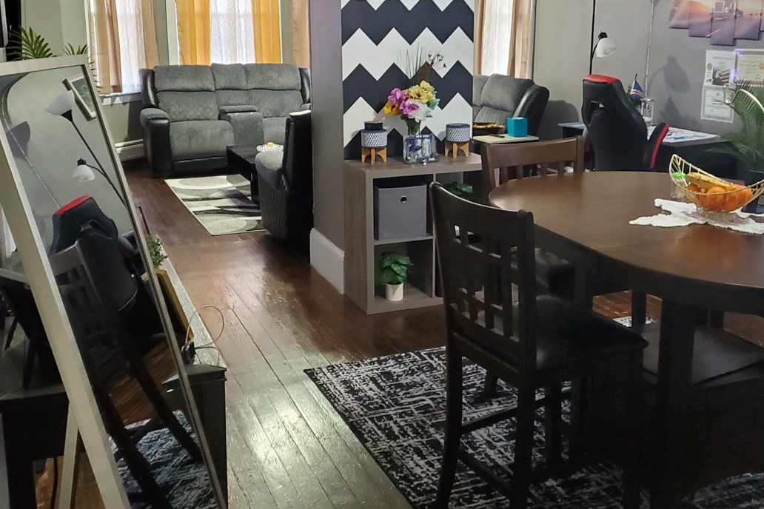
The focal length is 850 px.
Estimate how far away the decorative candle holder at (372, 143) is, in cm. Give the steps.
Edge pixels: (374, 122), (374, 164)
Real size: about 22.2 cm
Size in the image = 164 - 122 = 42 px
Distance from the camera = focal length * real size / size in the image = 850 * 22.2 / 42 = 449.3 cm
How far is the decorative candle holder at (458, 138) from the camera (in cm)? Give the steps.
Edge pixels: (456, 123), (456, 158)
Real size: about 19.2 cm
Size in the image = 158 - 123 = 35 px
Distance from the camera = focal length * real size / size in the image = 850 * 19.2 / 35 = 466.3 cm
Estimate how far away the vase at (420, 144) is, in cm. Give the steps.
Edge pixels: (424, 127), (424, 164)
Real size: about 19.5 cm
Size in the image = 164 - 127 = 37 px
Distance from the camera = focal length * real size / size in the image = 850 * 19.5 / 37 = 448.0 cm
